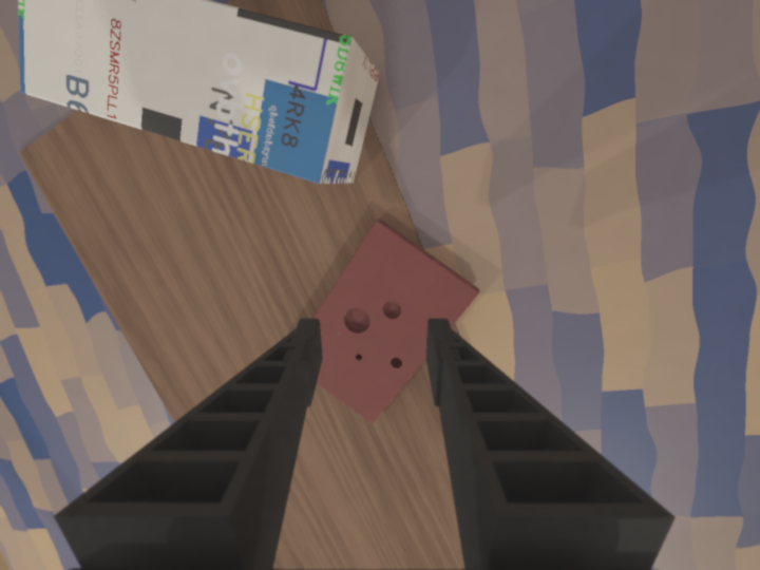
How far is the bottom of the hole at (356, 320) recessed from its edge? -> About 4 mm.
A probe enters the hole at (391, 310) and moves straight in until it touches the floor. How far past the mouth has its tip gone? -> About 3 mm.
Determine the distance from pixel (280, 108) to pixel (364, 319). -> About 112 mm.
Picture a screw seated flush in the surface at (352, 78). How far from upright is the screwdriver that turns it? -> About 90 degrees.
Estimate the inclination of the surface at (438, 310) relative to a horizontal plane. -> About 0 degrees.
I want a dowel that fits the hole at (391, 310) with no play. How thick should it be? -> About 10 mm.
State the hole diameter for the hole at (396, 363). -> About 7 mm.
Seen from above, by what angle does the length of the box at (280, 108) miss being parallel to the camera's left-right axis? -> About 16 degrees.
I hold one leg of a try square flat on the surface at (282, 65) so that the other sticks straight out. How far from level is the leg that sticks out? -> About 90 degrees.
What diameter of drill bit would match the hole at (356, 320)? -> About 15 mm.
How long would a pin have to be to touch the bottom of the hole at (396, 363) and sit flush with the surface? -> About 5 mm.
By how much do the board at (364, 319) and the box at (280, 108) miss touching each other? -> About 22 mm.
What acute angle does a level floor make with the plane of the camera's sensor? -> About 19 degrees.
